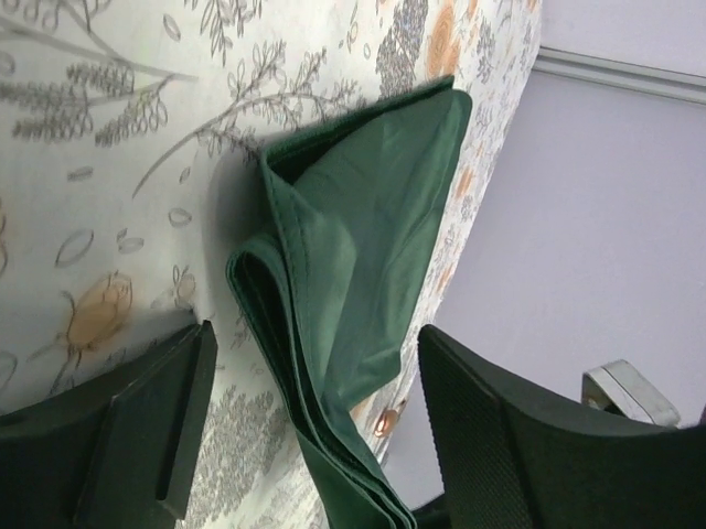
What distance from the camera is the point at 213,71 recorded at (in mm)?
113

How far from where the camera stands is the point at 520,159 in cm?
79.5

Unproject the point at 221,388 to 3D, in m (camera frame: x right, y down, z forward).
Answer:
(-0.050, 0.047, 0.176)

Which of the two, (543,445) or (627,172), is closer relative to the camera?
(543,445)

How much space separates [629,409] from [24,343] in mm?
258

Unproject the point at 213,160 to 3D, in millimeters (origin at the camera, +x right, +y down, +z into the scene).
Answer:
(-37, -28, 125)

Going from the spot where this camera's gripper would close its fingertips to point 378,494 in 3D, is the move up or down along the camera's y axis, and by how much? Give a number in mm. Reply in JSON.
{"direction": "down", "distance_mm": 87}

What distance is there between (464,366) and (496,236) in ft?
2.442

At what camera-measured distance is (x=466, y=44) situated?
0.326 metres

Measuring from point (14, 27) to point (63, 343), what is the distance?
63 millimetres

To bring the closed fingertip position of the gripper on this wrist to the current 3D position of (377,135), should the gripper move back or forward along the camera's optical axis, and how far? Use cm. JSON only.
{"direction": "forward", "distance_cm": 5.1}

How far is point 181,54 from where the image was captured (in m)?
0.102

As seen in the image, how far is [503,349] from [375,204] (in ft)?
2.214

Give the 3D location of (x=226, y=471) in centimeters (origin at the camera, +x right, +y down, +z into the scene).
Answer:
(-5.8, 9.4, 21.0)

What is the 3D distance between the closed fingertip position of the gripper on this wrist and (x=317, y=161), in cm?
6.1

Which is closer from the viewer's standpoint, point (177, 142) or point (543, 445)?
point (543, 445)

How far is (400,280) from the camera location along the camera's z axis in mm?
303

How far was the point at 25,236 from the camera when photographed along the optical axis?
8.3cm

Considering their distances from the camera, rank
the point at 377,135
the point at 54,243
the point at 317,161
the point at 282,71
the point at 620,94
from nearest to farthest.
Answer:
the point at 54,243
the point at 282,71
the point at 317,161
the point at 377,135
the point at 620,94

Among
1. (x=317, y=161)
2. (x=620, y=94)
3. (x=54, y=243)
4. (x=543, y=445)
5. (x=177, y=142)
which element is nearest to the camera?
(x=543, y=445)

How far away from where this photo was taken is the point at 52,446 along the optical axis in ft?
0.188

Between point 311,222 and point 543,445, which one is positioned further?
point 311,222

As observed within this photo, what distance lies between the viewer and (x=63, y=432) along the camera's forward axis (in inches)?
2.38

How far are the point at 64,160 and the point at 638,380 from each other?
10.77 inches

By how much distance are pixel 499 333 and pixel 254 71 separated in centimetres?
76.9

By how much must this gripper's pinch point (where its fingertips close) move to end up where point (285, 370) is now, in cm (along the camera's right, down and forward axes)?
(-1.0, 1.6, 1.2)

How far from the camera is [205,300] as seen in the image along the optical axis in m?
0.145
